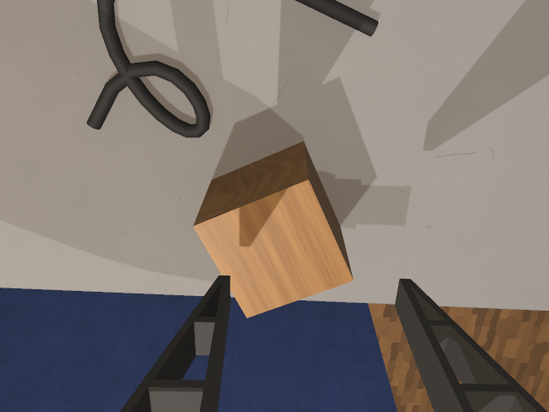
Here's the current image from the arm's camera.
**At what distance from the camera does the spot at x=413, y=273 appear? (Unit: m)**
Around 0.238 m

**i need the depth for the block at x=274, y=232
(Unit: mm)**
Around 175 mm

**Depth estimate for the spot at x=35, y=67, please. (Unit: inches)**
Around 7.8 in

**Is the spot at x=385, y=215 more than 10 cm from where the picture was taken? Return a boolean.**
True

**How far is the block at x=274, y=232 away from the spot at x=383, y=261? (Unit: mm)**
Around 85 mm

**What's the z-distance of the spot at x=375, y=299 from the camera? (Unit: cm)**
Around 24.6 cm

